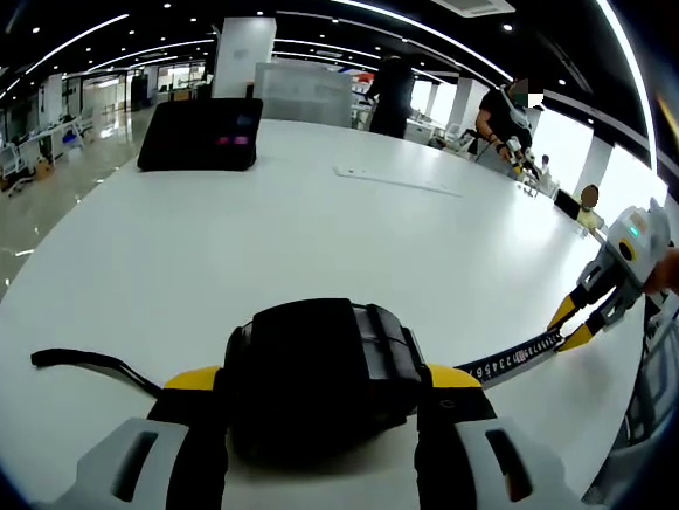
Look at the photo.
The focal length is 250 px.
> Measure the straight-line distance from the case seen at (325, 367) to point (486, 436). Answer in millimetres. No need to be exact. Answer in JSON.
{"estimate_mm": 57}
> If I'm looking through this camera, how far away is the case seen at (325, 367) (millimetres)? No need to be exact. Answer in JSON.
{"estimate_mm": 69}
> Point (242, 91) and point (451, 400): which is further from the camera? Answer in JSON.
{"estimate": "point (242, 91)"}
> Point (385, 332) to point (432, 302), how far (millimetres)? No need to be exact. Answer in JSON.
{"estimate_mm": 160}
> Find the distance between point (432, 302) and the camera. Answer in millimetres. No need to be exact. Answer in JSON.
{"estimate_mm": 222}
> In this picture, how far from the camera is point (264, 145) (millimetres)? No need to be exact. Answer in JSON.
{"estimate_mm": 531}
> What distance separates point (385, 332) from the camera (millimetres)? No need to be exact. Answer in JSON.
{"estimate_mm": 81}
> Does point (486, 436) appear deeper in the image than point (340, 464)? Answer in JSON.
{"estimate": false}
